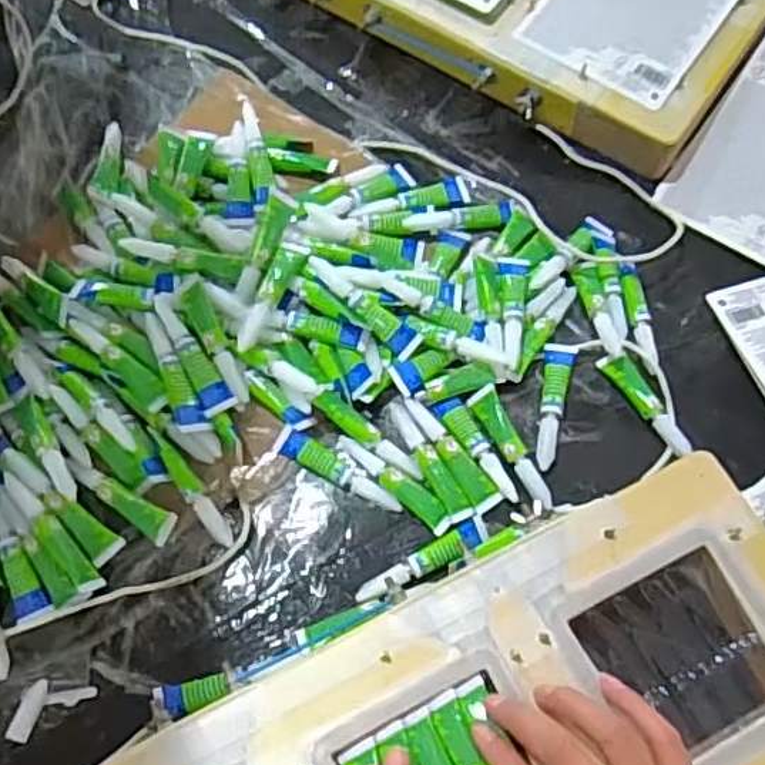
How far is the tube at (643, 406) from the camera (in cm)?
49.4
